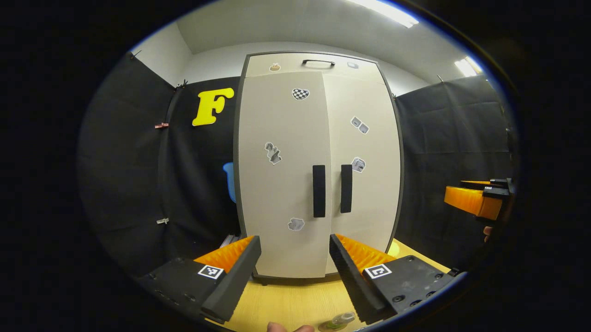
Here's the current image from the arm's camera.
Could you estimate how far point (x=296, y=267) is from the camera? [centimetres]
40.8 cm

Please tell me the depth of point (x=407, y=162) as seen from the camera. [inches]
39.6 in

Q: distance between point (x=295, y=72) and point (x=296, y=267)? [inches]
29.8 in

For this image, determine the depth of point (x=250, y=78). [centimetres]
39.1 cm

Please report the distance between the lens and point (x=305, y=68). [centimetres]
39.2 cm

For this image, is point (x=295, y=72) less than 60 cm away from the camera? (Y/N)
Y

